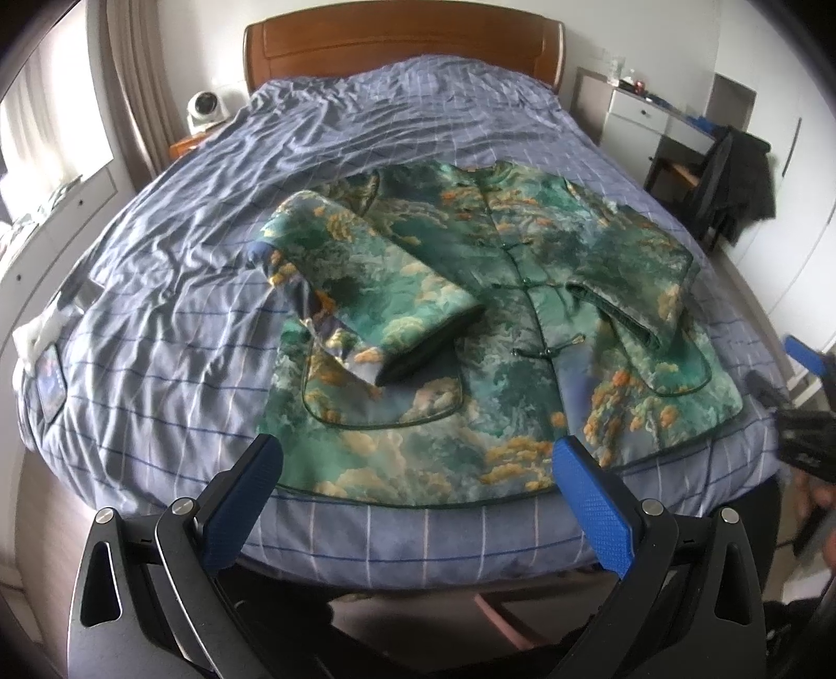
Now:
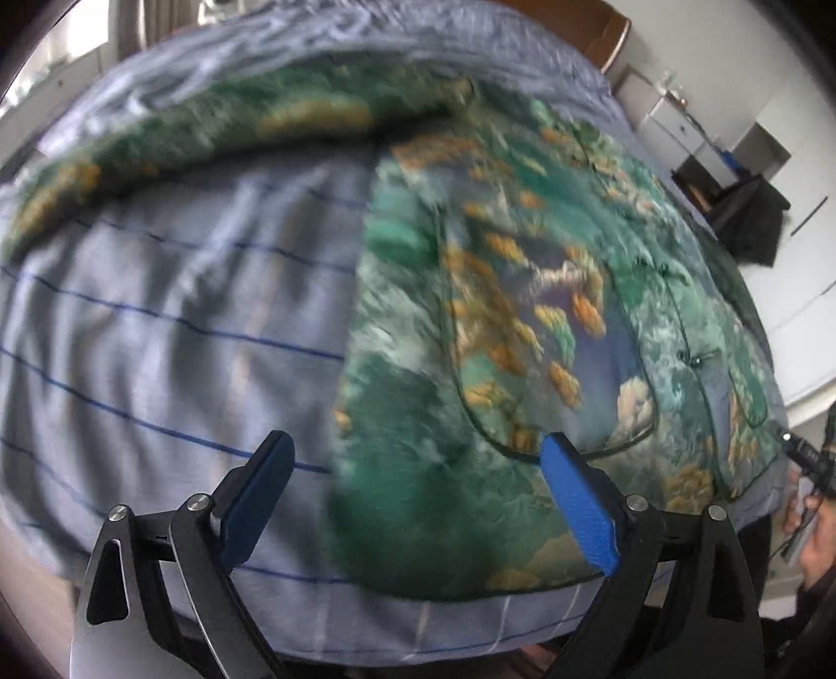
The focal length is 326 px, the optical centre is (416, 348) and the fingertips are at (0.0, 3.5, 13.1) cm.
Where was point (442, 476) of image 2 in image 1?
[290, 431]
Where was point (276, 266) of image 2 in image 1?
[246, 353]
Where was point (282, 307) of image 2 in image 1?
[248, 372]
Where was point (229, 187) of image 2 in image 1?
[223, 314]
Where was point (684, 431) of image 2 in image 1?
[505, 410]
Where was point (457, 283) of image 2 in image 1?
[315, 347]
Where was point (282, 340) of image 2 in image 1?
[248, 386]
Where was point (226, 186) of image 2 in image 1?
[222, 313]
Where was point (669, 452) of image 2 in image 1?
[485, 426]
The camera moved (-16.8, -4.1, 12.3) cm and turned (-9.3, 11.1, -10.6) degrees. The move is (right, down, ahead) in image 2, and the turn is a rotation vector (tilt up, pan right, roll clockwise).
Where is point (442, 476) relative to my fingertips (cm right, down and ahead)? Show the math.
Match in image 1: (290, 431)
Lens distortion: too large to triangulate
Depth ≈ 11.3 cm
Right of the camera ≈ 1.0 cm
Down from the camera ≈ 4.7 cm
Offset = (right, down, depth) − fingertips = (1.0, 4.7, 11.3) − (0.0, 3.5, 13.1) = (1.0, 1.2, -1.8) cm
Between the fingers? yes
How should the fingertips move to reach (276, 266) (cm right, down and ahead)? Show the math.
Match in image 1: (246, 353)
Lens distortion: too large to triangulate
Depth ≈ 15.3 cm
Right of the camera ≈ -7.2 cm
Down from the camera ≈ -4.2 cm
Offset = (right, down, depth) − fingertips = (-7.2, -4.2, 15.3) − (0.0, 3.5, 13.1) = (-7.2, -7.7, 2.2) cm
Between the fingers? no
